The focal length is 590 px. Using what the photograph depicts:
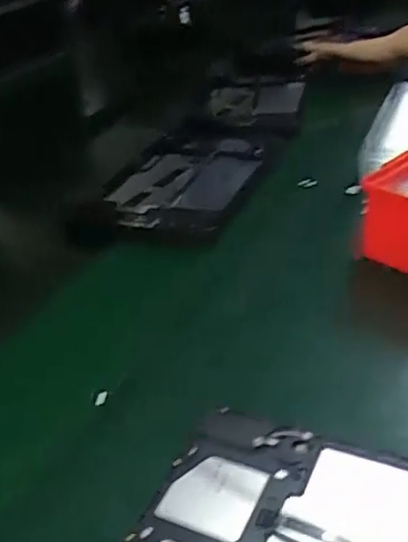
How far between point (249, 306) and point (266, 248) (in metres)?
0.07

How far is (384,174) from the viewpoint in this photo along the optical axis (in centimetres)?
47.8

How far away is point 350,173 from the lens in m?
0.62

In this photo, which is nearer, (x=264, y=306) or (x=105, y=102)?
(x=264, y=306)

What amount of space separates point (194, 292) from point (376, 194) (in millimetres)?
161

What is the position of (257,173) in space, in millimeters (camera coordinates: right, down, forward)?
(55, -99, 630)

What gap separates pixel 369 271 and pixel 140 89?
2.414ft

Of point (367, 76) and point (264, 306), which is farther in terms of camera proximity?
point (367, 76)

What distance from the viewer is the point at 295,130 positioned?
737 millimetres

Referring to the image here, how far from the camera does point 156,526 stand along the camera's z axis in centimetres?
26.5

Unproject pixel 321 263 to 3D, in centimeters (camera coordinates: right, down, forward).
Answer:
(10.3, -0.5, 52.5)

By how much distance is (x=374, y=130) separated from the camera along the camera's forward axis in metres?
0.60

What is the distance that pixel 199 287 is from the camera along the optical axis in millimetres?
495

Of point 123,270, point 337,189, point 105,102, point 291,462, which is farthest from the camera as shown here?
point 105,102

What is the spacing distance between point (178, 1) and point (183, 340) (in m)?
1.32

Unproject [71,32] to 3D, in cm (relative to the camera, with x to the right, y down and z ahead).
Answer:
(-23.2, -41.1, 108.7)

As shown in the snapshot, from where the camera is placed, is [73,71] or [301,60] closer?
[301,60]

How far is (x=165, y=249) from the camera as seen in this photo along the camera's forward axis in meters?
0.53

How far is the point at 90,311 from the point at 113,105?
0.74 meters

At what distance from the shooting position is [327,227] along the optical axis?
0.55 meters

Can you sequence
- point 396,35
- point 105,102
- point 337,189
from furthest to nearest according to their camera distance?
point 105,102 > point 396,35 > point 337,189

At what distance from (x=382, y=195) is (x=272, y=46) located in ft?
2.12

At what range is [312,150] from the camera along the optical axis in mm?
680
